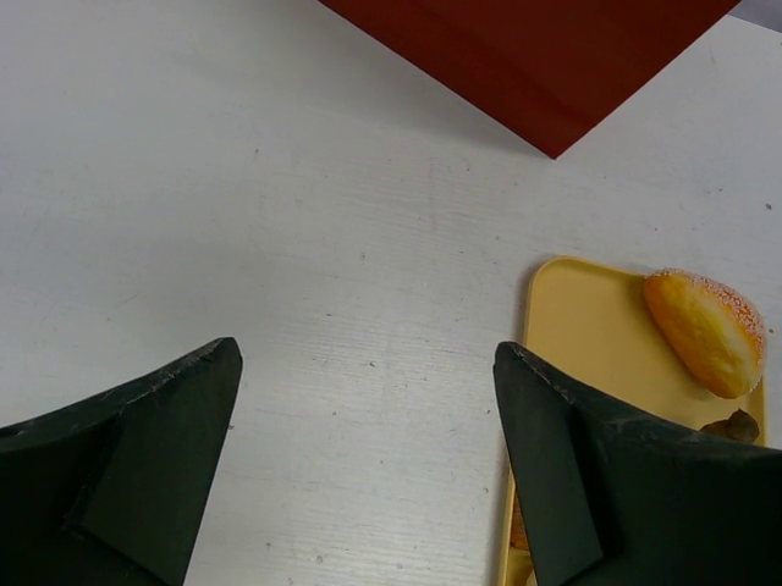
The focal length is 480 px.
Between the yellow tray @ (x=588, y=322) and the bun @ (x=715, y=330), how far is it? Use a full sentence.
The yellow tray @ (x=588, y=322) lies at a distance from the bun @ (x=715, y=330) of about 87 mm.

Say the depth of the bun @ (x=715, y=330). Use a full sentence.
Along the camera's viewing axis, the bun @ (x=715, y=330) is 350 mm out.

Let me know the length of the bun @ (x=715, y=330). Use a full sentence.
The span of the bun @ (x=715, y=330) along its longest direction is 104 mm.

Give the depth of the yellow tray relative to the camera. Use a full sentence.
From where the picture was taken, the yellow tray is about 389 mm away.

